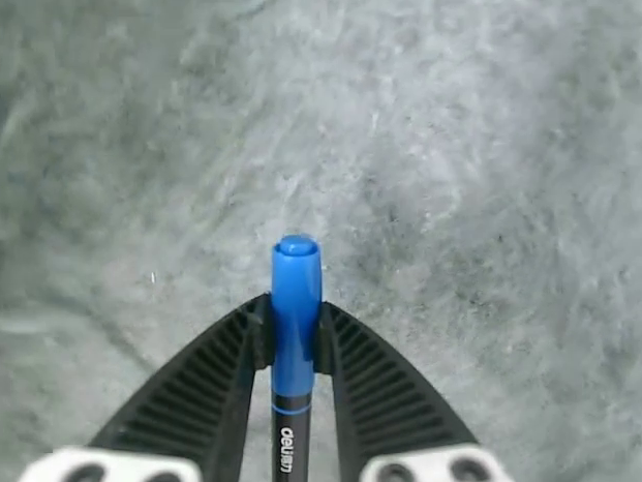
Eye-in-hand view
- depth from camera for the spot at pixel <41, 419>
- The range from the camera to the spot at pixel <41, 419> is 176 millimeters.
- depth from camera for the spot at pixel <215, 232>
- The range from the camera to the spot at pixel <215, 232> is 168 millimeters.
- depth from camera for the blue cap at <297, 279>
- The range from the camera to the blue cap at <297, 279> is 122 millimeters.
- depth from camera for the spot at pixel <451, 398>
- The range from the camera to the spot at pixel <451, 398> is 181 millimeters.
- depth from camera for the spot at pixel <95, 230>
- The range from the camera to the spot at pixel <95, 230> is 166 millimeters.
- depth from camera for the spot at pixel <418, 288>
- The range from the camera to the spot at pixel <418, 288> is 174 millimeters.
